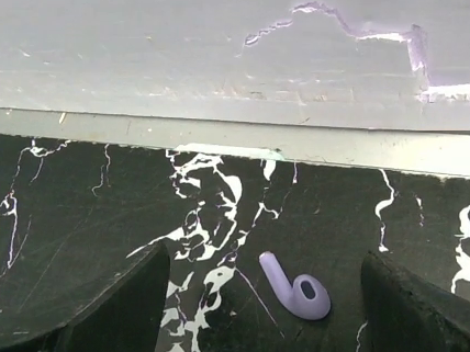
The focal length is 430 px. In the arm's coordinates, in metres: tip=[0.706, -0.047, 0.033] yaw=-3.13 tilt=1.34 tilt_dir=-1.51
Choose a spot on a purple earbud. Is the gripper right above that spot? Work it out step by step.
Purple earbud: at (294, 291)
Spot straight below the gripper: (269, 267)
Gap right in the picture ≈ 0.010 m
Gap up in the picture ≈ -0.010 m
Picture right, in the arm's axes = (cos(yaw), sin(yaw)) = (cos(-3.13), sin(-3.13)) = (-1.000, -0.012)
Picture up, in the arm's axes = (-sin(yaw), cos(yaw)) = (0.012, -1.000)
Move = gap right × picture right + gap up × picture up = 0.010 × (-1.000, -0.012) + (-0.010) × (0.012, -1.000) = (-0.010, 0.010) m
Goal = tip + move = (0.706, -0.047) + (-0.010, 0.010) = (0.696, -0.037) m
Length of the move = √((-0.010)² + 0.010²) = 0.014 m
Lined up (within 0.02 m)? 0.014 < 0.02, so yes
